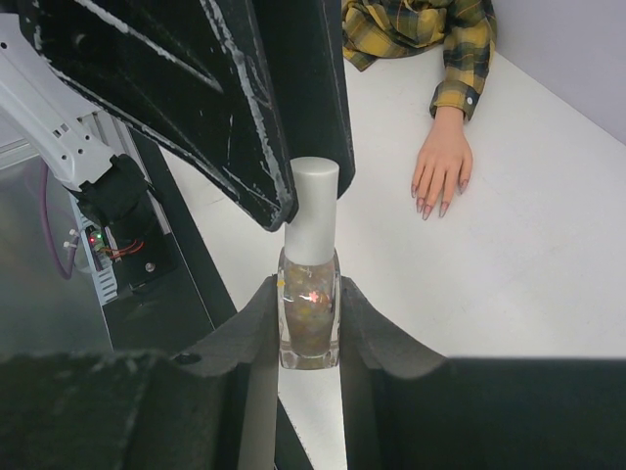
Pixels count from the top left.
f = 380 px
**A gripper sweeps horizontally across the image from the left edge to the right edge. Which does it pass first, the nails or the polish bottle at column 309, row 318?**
The polish bottle.

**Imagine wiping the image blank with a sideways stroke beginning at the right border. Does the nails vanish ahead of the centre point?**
Yes.

